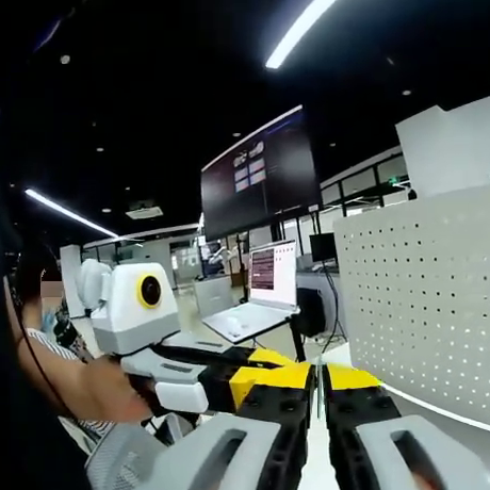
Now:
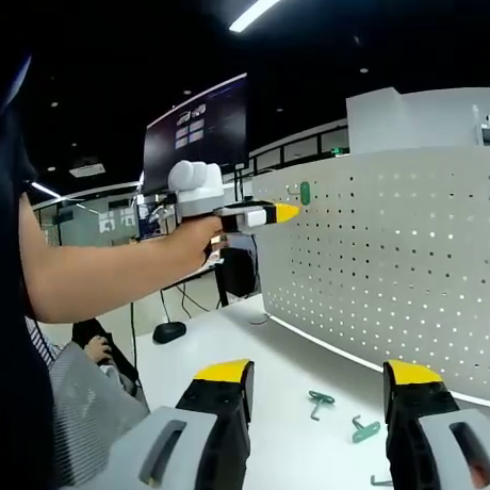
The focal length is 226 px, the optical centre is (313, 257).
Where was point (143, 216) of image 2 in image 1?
[205, 257]
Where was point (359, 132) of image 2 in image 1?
[414, 158]
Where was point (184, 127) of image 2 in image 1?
[243, 168]
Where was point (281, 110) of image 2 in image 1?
[334, 144]
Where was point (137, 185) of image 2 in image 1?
[198, 227]
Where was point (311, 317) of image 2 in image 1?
[400, 373]
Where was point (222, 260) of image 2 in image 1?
[298, 309]
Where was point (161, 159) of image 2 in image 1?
[221, 202]
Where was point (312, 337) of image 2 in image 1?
[403, 392]
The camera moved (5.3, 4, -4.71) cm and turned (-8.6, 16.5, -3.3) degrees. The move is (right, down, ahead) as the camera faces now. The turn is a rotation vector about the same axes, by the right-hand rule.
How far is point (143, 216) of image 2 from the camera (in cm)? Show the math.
In image 1: (205, 257)
Lens distortion: too large to triangulate
Depth ~ 402.7 cm
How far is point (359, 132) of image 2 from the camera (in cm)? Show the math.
In image 1: (414, 158)
Lens distortion: too large to triangulate
Depth ~ 271.4 cm
